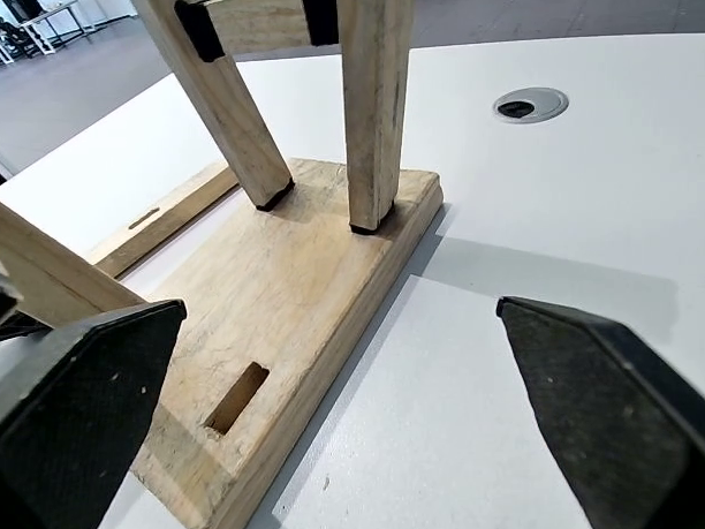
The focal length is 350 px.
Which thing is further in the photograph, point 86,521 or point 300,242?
point 300,242

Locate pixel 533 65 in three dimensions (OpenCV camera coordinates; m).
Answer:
(0.166, -0.182, 0.337)

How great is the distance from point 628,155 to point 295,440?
0.861ft

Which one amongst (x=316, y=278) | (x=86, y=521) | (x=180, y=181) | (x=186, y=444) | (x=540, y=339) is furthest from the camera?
(x=180, y=181)

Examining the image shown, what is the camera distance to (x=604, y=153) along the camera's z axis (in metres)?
0.24

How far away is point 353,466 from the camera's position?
14.9cm

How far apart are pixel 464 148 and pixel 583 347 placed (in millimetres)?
247

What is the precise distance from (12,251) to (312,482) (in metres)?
0.15

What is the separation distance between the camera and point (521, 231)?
0.21 m

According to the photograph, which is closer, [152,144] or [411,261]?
[411,261]

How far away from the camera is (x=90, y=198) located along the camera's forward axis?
417 millimetres

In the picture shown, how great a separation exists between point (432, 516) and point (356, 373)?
0.07 metres

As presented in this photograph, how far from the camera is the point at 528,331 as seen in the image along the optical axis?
0.273 feet

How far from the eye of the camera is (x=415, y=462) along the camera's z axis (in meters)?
0.14

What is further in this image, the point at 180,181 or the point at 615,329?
the point at 180,181

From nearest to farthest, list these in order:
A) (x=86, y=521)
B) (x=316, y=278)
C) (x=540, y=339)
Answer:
(x=86, y=521), (x=540, y=339), (x=316, y=278)

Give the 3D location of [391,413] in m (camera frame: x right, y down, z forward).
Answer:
(0.018, 0.070, 0.160)

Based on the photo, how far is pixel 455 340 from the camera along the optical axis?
17.5 centimetres

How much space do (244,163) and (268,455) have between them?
0.18m

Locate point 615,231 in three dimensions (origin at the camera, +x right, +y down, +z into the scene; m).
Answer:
(0.141, -0.018, 0.194)

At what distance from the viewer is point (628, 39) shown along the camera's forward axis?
32.3 centimetres

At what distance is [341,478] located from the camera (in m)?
0.15

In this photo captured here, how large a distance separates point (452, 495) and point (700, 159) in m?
0.24
